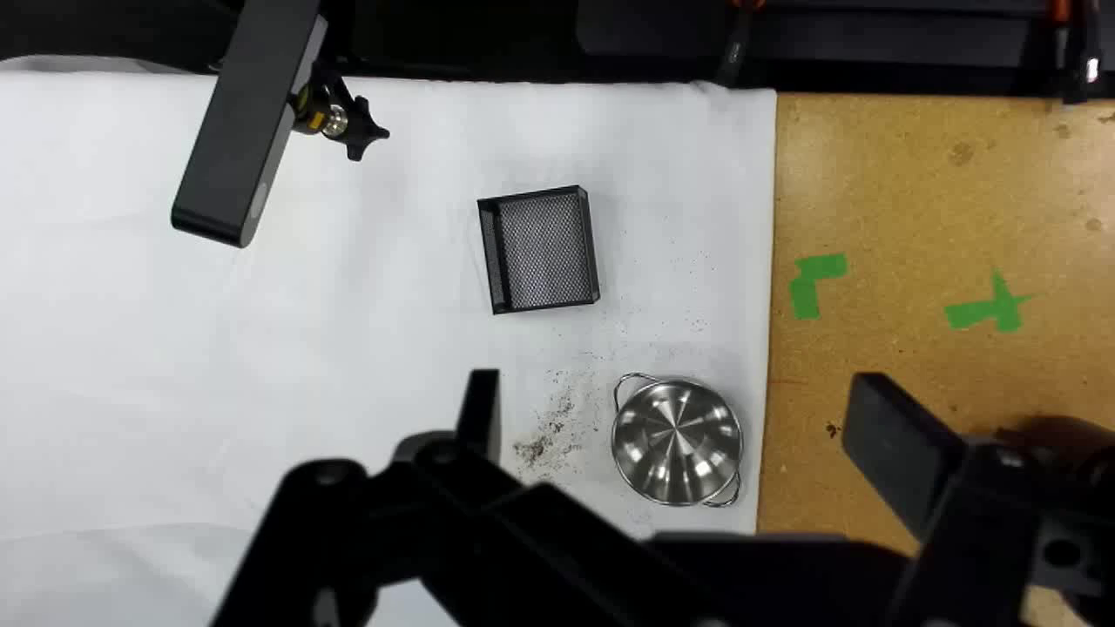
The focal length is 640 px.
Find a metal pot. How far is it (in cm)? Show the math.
Pixel: (676, 443)
Endpoints: (611, 437), (742, 444)
Span in the image = √((742 - 611)² + (444 - 437)²) = 131 px
Physical span ≈ 12.7 cm
Depth = focal length · physical span / span in the image = 640 · 12.7 / 131 = 62.0 cm
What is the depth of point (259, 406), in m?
0.72
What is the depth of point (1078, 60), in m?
0.54
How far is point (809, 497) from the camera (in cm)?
63.8
